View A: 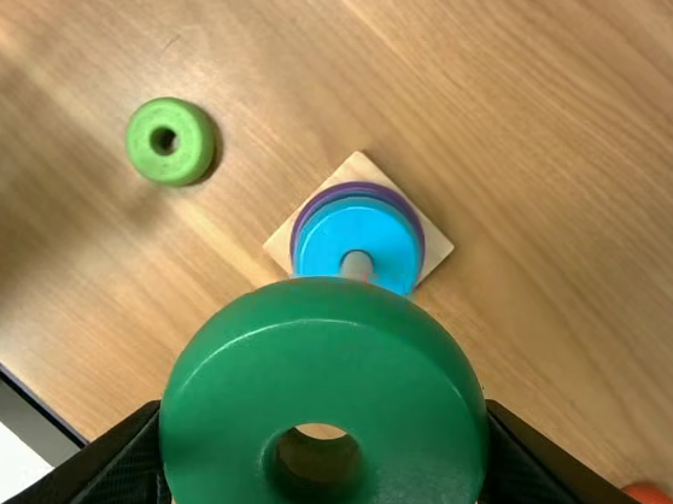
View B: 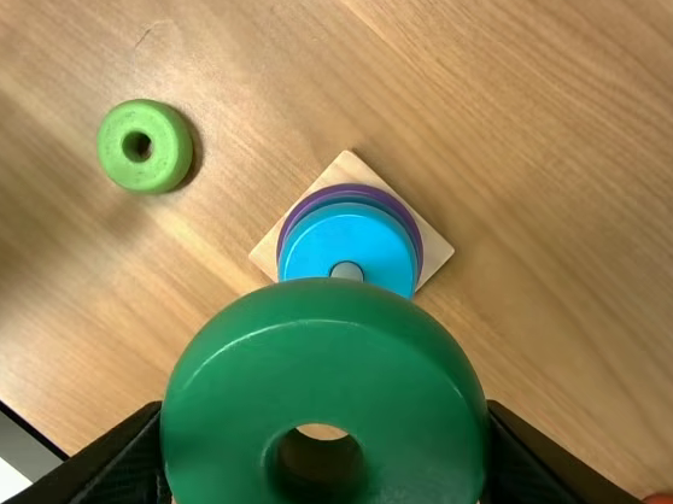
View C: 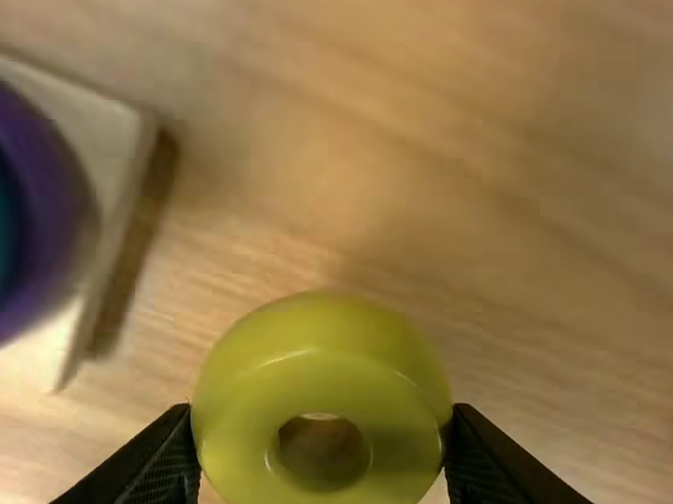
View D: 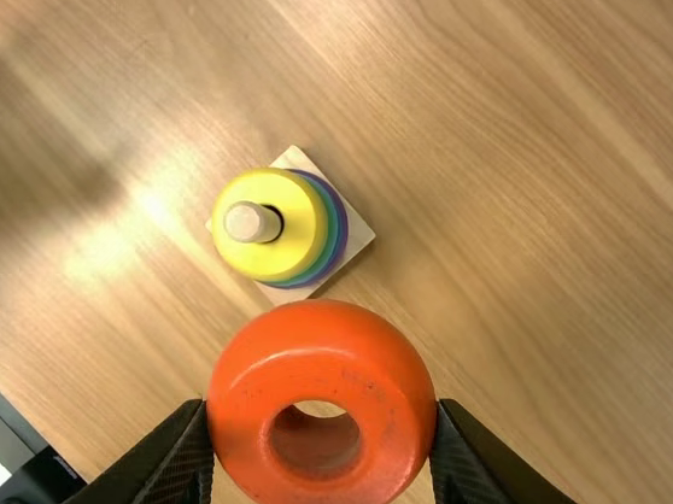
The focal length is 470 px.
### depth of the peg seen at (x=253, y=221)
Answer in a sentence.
Looking through the camera, the peg seen at (x=253, y=221) is about 15.1cm away.

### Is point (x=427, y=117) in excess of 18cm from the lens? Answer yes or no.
Yes

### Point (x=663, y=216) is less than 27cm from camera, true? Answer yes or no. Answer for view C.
Yes

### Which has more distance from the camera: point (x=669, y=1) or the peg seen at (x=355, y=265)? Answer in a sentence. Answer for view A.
Between the peg seen at (x=355, y=265) and point (x=669, y=1), the more distant from the lens is point (x=669, y=1).

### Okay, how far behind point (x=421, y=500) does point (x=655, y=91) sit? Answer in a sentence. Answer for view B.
Behind point (x=421, y=500), at a greater camera distance, sits point (x=655, y=91), by 17.6cm.

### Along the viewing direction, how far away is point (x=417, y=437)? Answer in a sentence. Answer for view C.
The range from the camera to point (x=417, y=437) is 8.7cm.

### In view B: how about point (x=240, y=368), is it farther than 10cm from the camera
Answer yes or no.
No

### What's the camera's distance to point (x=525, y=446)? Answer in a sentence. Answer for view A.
From where the picture was taken, point (x=525, y=446) is about 7.3cm away.

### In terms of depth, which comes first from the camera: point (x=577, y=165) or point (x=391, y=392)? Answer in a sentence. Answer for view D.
Of point (x=577, y=165) and point (x=391, y=392), the lower depth value goes to point (x=391, y=392).

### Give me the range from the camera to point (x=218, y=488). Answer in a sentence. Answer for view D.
Relative to the camera, point (x=218, y=488) sits at a depth of 34.4cm.

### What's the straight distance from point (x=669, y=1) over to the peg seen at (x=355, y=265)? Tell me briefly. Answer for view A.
Straight-line distance, point (x=669, y=1) to the peg seen at (x=355, y=265): 24.6cm.

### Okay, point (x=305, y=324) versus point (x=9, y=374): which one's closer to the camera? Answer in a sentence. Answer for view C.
Looking at point (x=305, y=324) and point (x=9, y=374), the camera sits closer to point (x=305, y=324).

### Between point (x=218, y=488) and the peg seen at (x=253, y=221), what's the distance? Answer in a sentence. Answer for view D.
As the crow flies, point (x=218, y=488) to the peg seen at (x=253, y=221) is 27.6cm.

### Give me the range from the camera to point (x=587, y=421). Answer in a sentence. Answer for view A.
Point (x=587, y=421) has a depth from the camera of 32.1cm.

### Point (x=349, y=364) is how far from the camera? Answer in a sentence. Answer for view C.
Seen from the camera, point (x=349, y=364) lies at a depth of 8.2cm.

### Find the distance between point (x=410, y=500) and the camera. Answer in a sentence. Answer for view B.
The estimated depth of point (x=410, y=500) from the camera is 8.5cm.

